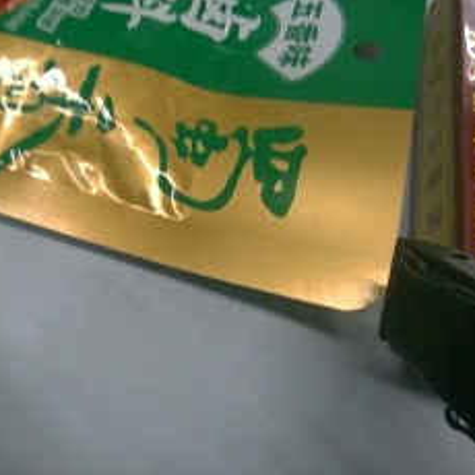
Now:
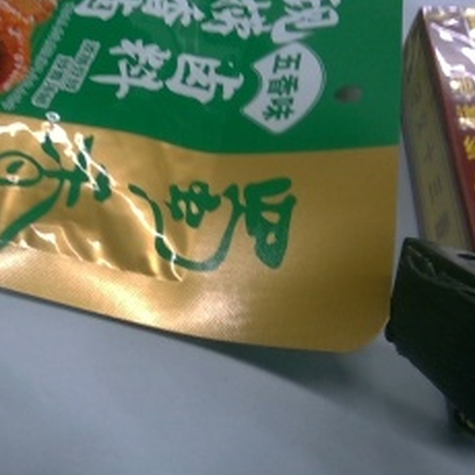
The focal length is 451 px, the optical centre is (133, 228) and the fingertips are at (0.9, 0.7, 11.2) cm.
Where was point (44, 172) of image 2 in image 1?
[46, 98]
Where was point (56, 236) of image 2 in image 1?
[54, 164]
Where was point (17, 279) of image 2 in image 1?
[11, 206]
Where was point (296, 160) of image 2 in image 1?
[309, 110]
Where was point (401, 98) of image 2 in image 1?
[421, 58]
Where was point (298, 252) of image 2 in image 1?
[305, 204]
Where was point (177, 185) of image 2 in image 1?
[184, 122]
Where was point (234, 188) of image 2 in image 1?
[243, 132]
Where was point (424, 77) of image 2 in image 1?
[447, 31]
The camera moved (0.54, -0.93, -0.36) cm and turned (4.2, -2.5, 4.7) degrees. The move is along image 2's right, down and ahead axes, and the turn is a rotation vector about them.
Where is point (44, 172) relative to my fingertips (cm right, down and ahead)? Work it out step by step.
Match in image 1: (46, 98)
Lens distortion: small
Corrected for the turn = (46, 98) rotated by (-4.2, 2.5, -4.7) degrees = (59, 140)
Disparity in y = 140 − 172 = -32 px
Pixels from centre = 140 − 228 = -88 px
Depth = (focal length × move down − pixels from centre × move ahead) ÷ disparity = (451 × (-0.93) − (-88) × (-0.36)) ÷ (-32) = (-419.43 − 31.68) ÷ (-32) = -451.11 ÷ (-32) = 14.1 cm
Right of the camera = (x − centre x) × depth ÷ focal length = (44 − 133) × 14.1 ÷ 451 = -2.8 cm
Down from the camera = (y − centre y) × depth ÷ focal length = (172 − 228) × 14.1 ÷ 451 = -1.8 cm
From the fingertips = (right, down, depth) − fingertips = (-2.8, -1.8, 14.1) − (0.9, 0.7, 11.2) = (-3.7, -2.5, 2.9) cm
Between the fingers? no
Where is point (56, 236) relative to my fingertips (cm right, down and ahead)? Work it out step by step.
Match in image 1: (54, 164)
Lens distortion: small
Corrected for the turn = (54, 164) rotated by (-4.2, 2.5, -4.7) degrees = (71, 204)
Disparity in y = 204 − 236 = -32 px
Pixels from centre = 204 − 228 = -24 px
Depth = (focal length × move down − pixels from centre × move ahead) ÷ disparity = (451 × (-0.93) − (-24) × (-0.36)) ÷ (-32) = (-419.43 − 8.64) ÷ (-32) = -428.07 ÷ (-32) = 13.4 cm
Right of the camera = (x − centre x) × depth ÷ focal length = (56 − 133) × 13.4 ÷ 451 = -2.3 cm
Down from the camera = (y − centre y) × depth ÷ focal length = (236 − 228) × 13.4 ÷ 451 = 0.2 cm
From the fingertips = (right, down, depth) − fingertips = (-2.3, 0.2, 13.4) − (0.9, 0.7, 11.2) = (-3.2, -0.5, 2.2) cm
Between the fingers? no
